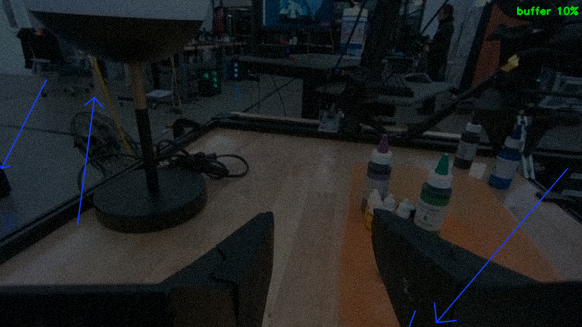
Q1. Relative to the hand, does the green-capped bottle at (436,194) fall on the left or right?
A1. Measured against the claw, the green-capped bottle at (436,194) lies right.

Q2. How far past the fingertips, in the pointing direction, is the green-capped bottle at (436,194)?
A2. The forward distance from the fingertips along the tool axis to the green-capped bottle at (436,194) is 21.9cm.

